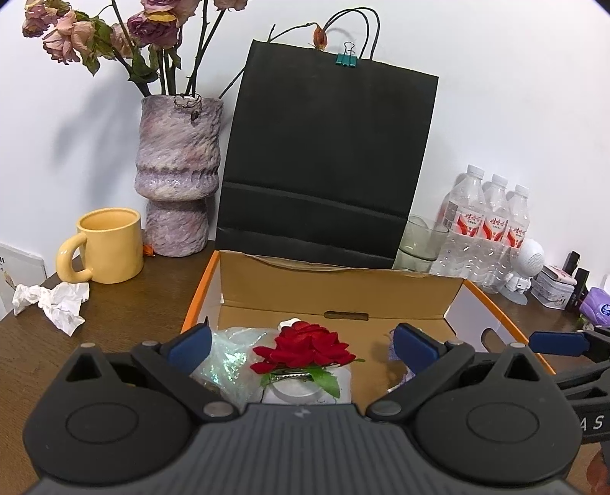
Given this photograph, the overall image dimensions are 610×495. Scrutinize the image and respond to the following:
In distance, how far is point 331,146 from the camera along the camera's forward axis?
0.35 meters

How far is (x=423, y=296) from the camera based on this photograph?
1.154 ft

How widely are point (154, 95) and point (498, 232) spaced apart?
23.41 inches

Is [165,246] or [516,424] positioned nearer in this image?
[516,424]

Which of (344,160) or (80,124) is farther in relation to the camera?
(80,124)

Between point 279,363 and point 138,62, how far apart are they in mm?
399

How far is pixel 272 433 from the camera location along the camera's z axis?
0.163 ft

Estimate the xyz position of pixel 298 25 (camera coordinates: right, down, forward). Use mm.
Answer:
(-10, -363, 363)

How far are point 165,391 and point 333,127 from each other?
0.34 meters

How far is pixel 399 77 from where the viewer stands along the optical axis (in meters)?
0.30

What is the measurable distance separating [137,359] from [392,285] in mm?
310

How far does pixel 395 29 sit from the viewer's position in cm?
36.1

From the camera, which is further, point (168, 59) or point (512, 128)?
point (512, 128)

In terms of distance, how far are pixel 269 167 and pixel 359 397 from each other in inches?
11.28

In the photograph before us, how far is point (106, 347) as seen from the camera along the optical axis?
219 millimetres

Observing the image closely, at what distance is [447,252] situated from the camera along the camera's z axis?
0.46 metres

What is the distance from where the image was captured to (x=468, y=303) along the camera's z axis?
33.4 centimetres

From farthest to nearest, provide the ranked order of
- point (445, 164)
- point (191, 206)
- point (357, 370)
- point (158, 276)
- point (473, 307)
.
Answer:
point (445, 164) > point (191, 206) > point (158, 276) > point (473, 307) > point (357, 370)

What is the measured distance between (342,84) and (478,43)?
323 mm

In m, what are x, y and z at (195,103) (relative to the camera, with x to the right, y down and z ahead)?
(-0.140, -0.188, 0.318)

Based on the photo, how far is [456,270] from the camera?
474 millimetres

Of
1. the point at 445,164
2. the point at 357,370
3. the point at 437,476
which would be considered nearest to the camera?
the point at 437,476

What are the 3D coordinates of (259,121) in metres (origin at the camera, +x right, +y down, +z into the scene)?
(-0.057, -0.159, 0.335)
